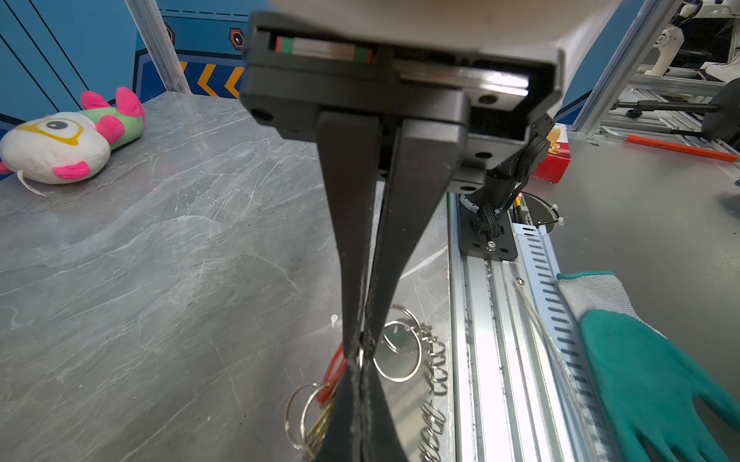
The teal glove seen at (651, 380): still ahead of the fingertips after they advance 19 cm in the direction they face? no
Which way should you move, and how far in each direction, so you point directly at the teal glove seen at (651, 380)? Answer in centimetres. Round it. right: 26 cm, down: 13 cm
